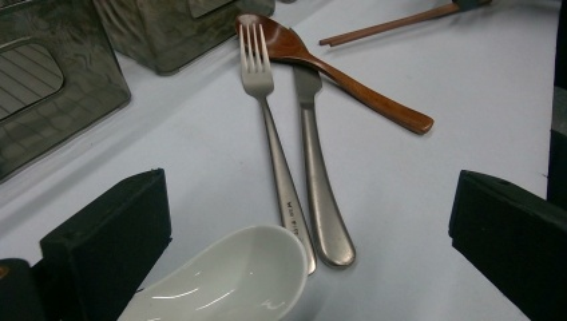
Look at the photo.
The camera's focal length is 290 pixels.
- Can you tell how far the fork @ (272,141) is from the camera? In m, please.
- 0.186 m
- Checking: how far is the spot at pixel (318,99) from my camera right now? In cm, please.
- 22.1 cm
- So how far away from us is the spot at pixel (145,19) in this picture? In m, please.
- 0.193 m
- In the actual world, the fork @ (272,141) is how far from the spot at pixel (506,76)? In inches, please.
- 8.9 in
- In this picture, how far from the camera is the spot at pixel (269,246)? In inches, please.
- 5.1 in
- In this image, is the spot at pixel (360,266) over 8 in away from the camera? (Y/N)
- N
